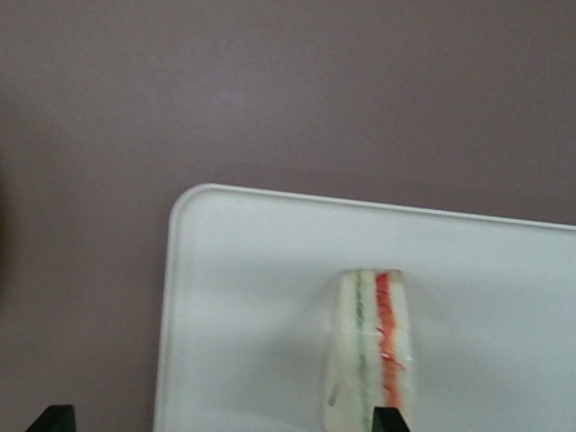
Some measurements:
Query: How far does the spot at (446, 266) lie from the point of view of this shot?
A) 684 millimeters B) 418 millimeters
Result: B
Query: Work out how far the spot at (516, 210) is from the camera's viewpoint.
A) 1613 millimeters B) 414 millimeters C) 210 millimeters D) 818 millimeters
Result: B
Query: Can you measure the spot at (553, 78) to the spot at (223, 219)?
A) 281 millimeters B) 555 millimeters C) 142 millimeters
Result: A
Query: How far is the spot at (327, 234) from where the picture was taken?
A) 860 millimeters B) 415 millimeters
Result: B
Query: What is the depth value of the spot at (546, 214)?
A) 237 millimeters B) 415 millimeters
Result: B
